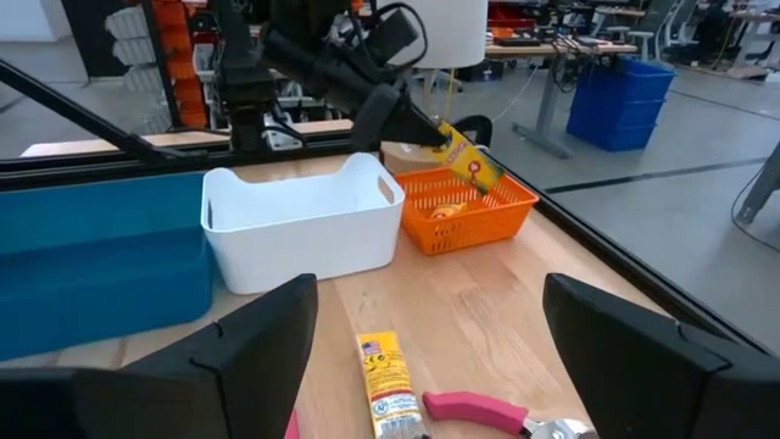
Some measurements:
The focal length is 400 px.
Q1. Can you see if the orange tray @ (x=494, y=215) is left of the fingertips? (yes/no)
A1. no

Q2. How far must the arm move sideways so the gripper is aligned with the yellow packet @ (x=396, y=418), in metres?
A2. 0.008 m to the left

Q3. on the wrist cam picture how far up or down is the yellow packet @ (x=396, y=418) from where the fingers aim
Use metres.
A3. 0.166 m down

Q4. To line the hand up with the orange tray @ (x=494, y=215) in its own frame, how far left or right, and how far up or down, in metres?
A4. 0.104 m to the right and 0.096 m down

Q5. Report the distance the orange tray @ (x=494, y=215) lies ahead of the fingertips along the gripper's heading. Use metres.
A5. about 0.325 m

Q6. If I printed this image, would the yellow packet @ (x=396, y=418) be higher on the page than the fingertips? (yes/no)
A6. no

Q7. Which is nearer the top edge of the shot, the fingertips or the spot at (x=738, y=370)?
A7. the fingertips

